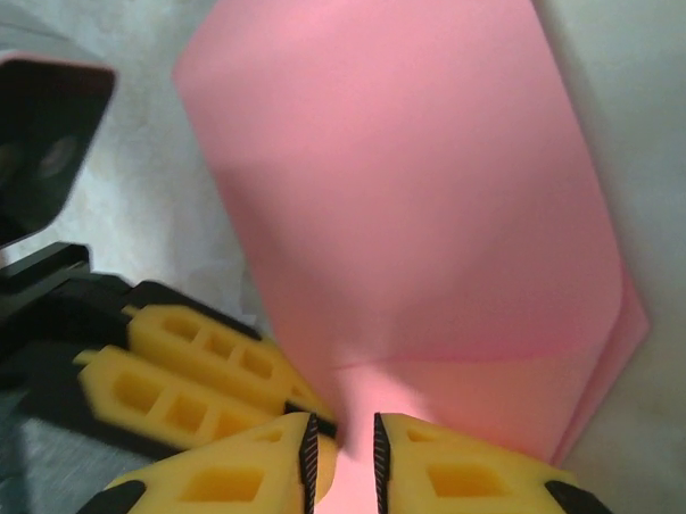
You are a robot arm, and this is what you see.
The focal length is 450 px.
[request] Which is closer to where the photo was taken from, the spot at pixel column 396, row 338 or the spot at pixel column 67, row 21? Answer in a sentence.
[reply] That's the spot at pixel column 396, row 338.
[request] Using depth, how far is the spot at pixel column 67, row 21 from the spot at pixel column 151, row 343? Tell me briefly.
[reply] Somewhere around 198 mm.
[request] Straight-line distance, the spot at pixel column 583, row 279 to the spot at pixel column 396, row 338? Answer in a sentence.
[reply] It comes to 43 mm.
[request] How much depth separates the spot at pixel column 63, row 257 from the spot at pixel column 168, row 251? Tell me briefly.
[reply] 40 mm behind.
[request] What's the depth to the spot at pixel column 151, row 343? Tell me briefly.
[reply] 114 mm from the camera.
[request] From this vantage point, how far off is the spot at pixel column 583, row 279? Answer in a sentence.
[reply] The depth is 72 mm.
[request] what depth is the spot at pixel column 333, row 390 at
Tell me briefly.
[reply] About 122 mm.
